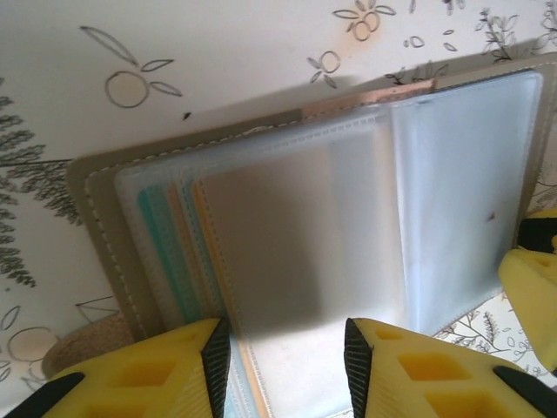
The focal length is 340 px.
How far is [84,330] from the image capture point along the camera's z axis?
0.088 m

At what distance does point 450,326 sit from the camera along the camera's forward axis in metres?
0.156

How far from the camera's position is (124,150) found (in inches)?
3.07

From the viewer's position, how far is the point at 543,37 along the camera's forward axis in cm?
12.2

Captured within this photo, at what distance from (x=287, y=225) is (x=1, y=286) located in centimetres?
6.9

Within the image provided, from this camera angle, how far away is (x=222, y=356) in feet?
0.281

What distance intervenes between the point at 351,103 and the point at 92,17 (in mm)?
66

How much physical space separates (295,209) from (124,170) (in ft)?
0.140

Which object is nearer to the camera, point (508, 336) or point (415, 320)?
point (415, 320)

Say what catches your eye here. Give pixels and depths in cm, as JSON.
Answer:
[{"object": "tan plastic credit card", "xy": [269, 252], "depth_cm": 9.1}]

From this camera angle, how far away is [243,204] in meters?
0.085

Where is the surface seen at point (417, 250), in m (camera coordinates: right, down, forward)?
(0.047, 0.014, 0.117)

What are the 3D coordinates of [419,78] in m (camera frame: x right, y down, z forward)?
(0.043, -0.041, 0.105)

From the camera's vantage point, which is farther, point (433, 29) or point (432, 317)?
point (432, 317)

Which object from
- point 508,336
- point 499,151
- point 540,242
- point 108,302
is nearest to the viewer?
point 108,302

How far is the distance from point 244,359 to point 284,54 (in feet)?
0.281

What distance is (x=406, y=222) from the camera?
0.111 metres

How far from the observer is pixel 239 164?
0.082 m
